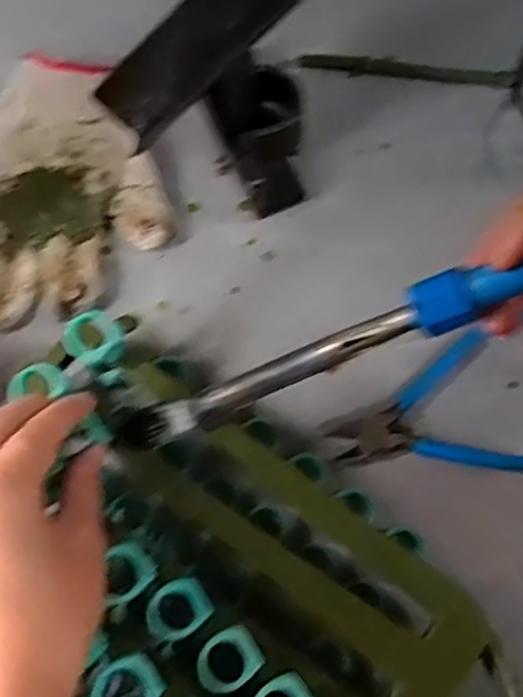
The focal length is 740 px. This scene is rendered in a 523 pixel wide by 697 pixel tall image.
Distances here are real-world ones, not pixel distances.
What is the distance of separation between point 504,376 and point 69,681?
28.8 cm

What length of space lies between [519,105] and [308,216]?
0.174m

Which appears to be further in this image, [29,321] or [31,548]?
[29,321]

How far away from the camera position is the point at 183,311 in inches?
19.05

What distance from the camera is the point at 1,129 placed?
0.513 meters

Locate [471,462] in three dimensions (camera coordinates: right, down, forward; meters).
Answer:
(0.123, 0.067, 0.418)

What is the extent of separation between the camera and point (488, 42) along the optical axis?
546mm

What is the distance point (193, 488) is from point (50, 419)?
8.3 cm

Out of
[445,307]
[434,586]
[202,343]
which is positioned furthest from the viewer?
[202,343]

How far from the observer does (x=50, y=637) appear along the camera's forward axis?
29.8cm

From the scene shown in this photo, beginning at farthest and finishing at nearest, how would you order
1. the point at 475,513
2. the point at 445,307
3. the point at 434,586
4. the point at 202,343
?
the point at 202,343 > the point at 475,513 > the point at 434,586 > the point at 445,307

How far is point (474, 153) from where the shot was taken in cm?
50.5

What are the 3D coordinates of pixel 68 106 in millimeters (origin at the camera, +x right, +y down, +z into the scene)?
(-125, -159, 509)

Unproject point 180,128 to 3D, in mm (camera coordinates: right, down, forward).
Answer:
(-54, -150, 519)

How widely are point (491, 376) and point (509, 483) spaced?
6.7 cm

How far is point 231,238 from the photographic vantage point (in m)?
0.494

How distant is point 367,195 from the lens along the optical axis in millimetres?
499

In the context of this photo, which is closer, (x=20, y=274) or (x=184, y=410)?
(x=184, y=410)

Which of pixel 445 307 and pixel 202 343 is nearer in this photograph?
pixel 445 307

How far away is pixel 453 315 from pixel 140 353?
0.224 meters

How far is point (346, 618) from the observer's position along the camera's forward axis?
14.32 inches

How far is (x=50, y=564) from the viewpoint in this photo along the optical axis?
1.021 ft

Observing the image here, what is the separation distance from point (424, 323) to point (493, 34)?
33.9 cm
